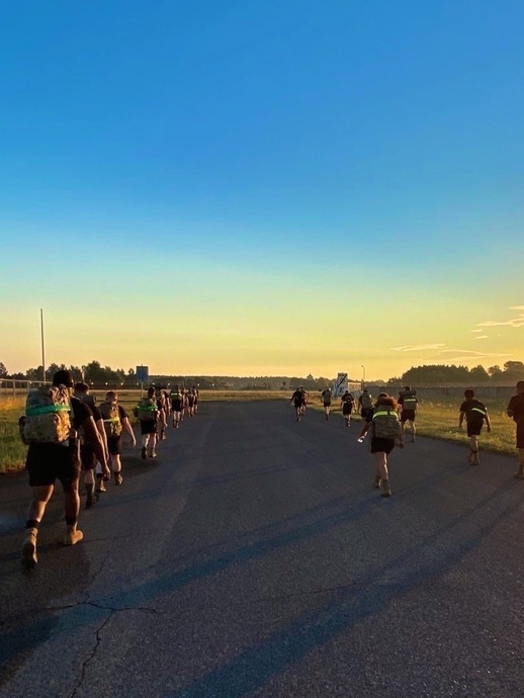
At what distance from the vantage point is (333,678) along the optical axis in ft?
12.7

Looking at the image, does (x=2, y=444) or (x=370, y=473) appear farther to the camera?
(x=2, y=444)

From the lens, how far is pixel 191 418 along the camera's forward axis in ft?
154

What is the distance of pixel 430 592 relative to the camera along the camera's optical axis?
18.3 feet

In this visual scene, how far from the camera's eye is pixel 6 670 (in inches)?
168

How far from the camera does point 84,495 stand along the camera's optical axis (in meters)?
12.2

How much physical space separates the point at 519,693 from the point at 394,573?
2711 mm

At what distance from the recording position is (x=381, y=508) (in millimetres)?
9898

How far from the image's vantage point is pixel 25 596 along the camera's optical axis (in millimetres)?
5918

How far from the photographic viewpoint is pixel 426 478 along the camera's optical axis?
1334 centimetres

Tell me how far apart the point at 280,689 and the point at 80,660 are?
4.99 ft

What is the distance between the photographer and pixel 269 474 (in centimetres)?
1441

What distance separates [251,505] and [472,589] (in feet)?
17.5

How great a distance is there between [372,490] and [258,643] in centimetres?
759

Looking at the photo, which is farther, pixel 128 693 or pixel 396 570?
pixel 396 570

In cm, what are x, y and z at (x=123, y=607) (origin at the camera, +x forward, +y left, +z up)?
(548, 120, -228)

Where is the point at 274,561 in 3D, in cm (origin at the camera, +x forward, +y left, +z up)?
(683, -14, -236)

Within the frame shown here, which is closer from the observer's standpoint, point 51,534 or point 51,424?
point 51,424

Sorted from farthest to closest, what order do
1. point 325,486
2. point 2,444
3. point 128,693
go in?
point 2,444, point 325,486, point 128,693

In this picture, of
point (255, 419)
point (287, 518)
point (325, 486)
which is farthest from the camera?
point (255, 419)

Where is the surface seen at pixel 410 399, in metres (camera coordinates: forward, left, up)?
(21.74, -5.08, -1.84)

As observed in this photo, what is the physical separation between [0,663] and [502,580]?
4401 mm

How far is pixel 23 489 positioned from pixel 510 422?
2701cm
